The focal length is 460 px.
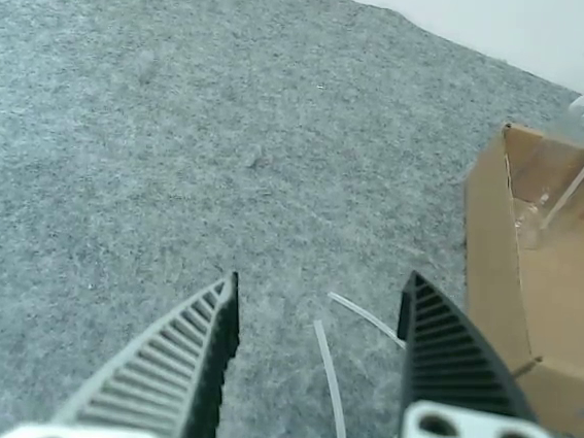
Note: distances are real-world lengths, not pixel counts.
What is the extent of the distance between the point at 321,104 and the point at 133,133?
13.2 cm

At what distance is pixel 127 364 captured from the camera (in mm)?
93

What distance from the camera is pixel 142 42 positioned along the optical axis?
13.30 inches

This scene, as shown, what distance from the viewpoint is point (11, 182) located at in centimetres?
24.5

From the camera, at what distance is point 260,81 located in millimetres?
332

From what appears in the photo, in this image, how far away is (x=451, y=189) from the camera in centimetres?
30.5

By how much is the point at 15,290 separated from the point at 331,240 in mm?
155

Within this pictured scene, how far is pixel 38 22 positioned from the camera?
0.336 m

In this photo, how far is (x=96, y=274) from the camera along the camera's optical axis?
0.726 ft

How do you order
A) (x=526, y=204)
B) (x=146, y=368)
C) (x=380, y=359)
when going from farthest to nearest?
(x=526, y=204) > (x=380, y=359) > (x=146, y=368)

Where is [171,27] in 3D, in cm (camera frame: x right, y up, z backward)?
(-9.2, 14.7, -35.6)

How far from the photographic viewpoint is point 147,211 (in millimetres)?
246

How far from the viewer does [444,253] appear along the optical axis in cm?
26.7

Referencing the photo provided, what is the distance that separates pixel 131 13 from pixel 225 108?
0.427 ft

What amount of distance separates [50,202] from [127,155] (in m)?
0.049

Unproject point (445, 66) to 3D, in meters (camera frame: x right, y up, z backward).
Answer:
(0.136, 0.135, -0.411)

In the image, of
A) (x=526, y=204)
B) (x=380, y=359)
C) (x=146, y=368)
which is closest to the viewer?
(x=146, y=368)

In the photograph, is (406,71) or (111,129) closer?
(111,129)

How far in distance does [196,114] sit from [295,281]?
13.2 cm

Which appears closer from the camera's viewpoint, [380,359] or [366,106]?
[380,359]

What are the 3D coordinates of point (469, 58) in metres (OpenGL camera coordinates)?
(0.162, 0.147, -0.426)

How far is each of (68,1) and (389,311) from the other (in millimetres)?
331

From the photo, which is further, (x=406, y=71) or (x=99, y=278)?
(x=406, y=71)
